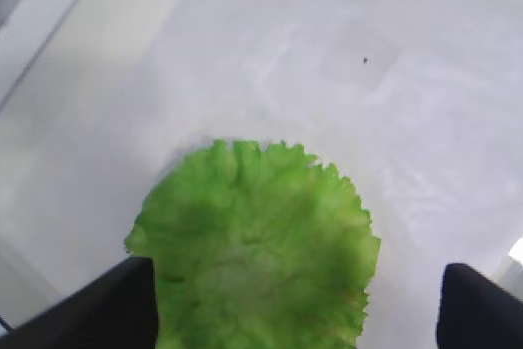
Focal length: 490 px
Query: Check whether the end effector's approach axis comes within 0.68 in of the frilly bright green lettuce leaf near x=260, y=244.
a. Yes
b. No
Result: b
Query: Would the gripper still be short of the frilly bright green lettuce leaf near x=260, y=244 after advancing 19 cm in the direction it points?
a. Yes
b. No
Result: b
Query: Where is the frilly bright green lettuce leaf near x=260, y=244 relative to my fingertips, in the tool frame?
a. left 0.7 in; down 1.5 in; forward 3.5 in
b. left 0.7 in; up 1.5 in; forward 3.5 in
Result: a
